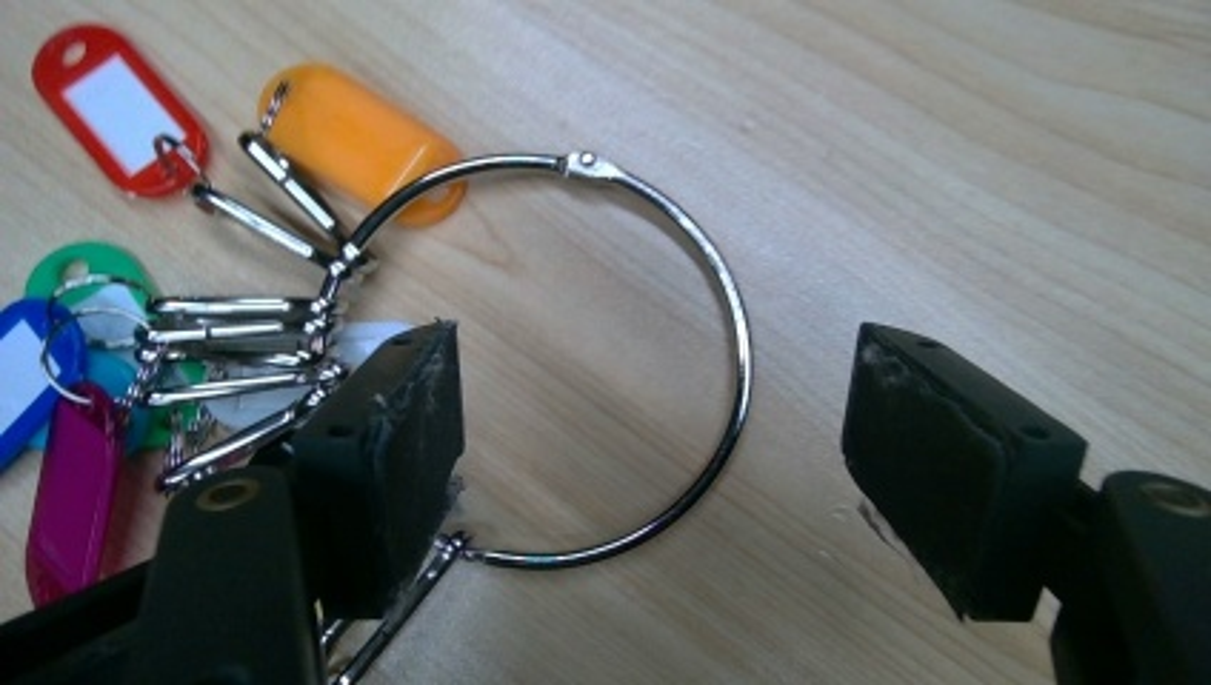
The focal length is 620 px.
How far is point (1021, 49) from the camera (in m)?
0.14
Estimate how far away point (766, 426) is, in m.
0.13
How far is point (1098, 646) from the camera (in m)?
0.06
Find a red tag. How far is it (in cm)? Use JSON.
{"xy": [115, 109], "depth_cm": 13.4}
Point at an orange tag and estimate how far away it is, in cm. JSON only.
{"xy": [349, 135], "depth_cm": 13.3}
